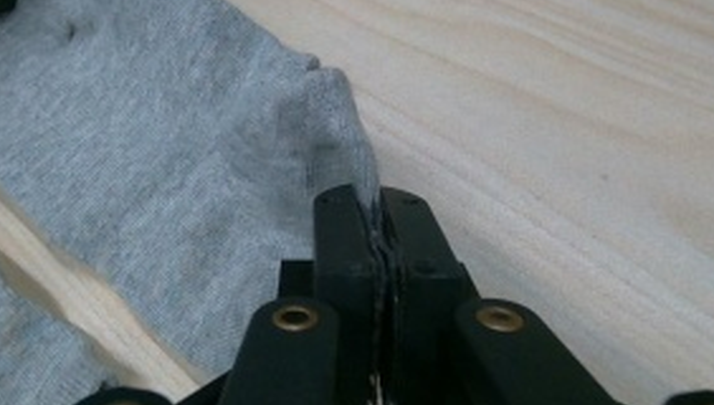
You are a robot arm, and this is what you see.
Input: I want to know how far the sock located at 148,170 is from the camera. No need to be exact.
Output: Somewhere near 14 centimeters.
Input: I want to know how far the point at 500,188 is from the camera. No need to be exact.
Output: Somewhere near 14 centimeters.
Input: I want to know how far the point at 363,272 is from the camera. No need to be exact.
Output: Somewhere near 8 centimeters.
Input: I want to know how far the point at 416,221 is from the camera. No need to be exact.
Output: Somewhere near 9 centimeters.
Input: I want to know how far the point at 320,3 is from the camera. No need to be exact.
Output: Somewhere near 17 centimeters.
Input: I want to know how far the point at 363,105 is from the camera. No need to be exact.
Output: Somewhere near 15 centimeters.
